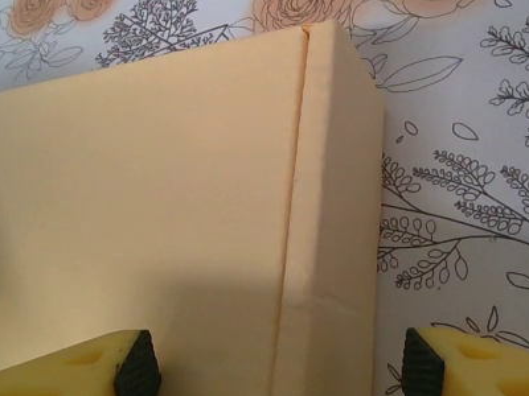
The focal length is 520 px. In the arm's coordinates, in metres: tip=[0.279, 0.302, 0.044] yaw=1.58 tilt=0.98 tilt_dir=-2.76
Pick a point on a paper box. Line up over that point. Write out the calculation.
Paper box: at (187, 197)
Where the gripper would land: (281, 354)
Error right in the image ~ -0.015 m
Error up in the image ~ 0.029 m
Image right, in the arm's axes = (cos(yaw), sin(yaw)) = (cos(1.58), sin(1.58)) = (-0.009, 1.000)
Image up, in the arm's axes = (-sin(yaw), cos(yaw)) = (-1.000, -0.009)
Move = error right * image right + error up * image up = -0.015 * (-0.009, 1.000) + 0.029 * (-1.000, -0.009) = (-0.029, -0.015) m
Target = tip + move = (0.279, 0.302) + (-0.029, -0.015) = (0.250, 0.287) m
Length of the move = sqrt((-0.029)**2 + (-0.015)**2) = 0.033 m
Lined up before the move (within 0.02 m)? 0.033 >= 0.02, so no
